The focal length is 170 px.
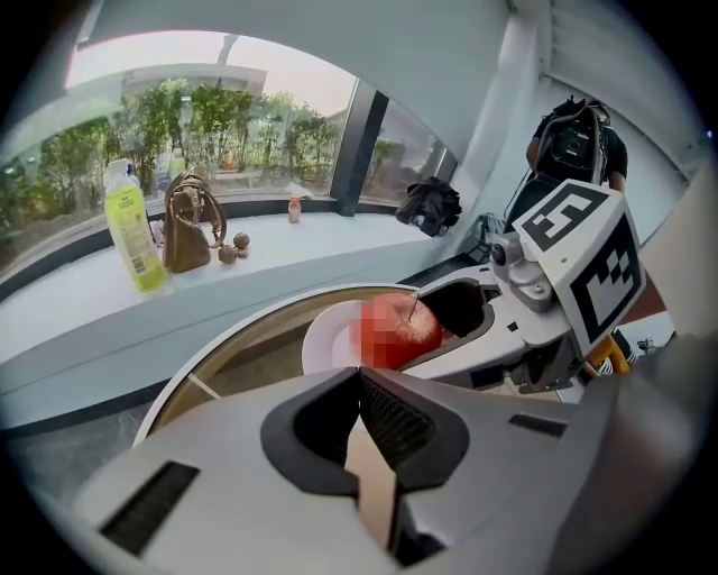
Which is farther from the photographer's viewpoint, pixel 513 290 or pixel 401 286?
pixel 401 286

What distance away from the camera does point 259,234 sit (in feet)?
1.43

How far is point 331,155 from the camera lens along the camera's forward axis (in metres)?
0.64

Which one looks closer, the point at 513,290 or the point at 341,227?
the point at 513,290

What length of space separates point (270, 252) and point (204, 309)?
0.20 meters

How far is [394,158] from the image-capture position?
34.11 inches

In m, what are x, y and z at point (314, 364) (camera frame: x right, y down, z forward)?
(-0.042, 0.074, 0.150)

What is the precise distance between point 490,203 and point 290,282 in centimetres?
212.0

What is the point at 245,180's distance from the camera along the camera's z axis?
1.647ft

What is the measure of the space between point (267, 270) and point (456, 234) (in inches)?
55.12

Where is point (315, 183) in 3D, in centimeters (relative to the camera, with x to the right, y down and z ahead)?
(-19.4, -46.7, 69.0)

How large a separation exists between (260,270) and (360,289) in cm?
22.5

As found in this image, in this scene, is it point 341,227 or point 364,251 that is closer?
point 364,251

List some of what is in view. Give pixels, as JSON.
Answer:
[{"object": "brown handbag", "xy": [187, 225]}, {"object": "yellow-green bottle", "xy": [132, 230]}]

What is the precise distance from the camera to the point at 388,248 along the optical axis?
65.0cm

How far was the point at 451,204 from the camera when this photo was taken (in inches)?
39.81

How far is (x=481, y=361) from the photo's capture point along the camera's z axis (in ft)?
0.28

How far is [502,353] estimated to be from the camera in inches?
3.08
